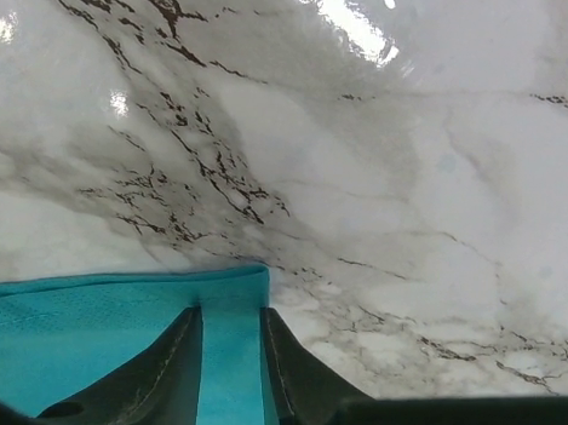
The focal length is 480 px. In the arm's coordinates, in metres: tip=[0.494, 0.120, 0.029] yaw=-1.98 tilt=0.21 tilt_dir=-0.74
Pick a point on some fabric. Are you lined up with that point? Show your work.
Fabric: pixel (26, 343)
Going straight down, the gripper lands at: (228, 299)
Gap right in the picture ≈ -0.070 m
Gap up in the picture ≈ -0.015 m
Picture right, in the arm's axes = (cos(yaw), sin(yaw)) = (cos(-1.98), sin(-1.98)) = (-0.398, -0.917)
Picture up, in the arm's axes = (-sin(yaw), cos(yaw)) = (0.917, -0.398)
Move = gap right · picture right + gap up · picture up = -0.070 · (-0.398, -0.917) + (-0.015) · (0.917, -0.398) = (0.014, 0.070) m
Goal = tip + move = (0.494, 0.120) + (0.014, 0.070) = (0.508, 0.190) m
Distance to move = √(0.014² + 0.070²) = 0.071 m
Lined up (within 0.02 m)? 0.071 ≥ 0.02, so no
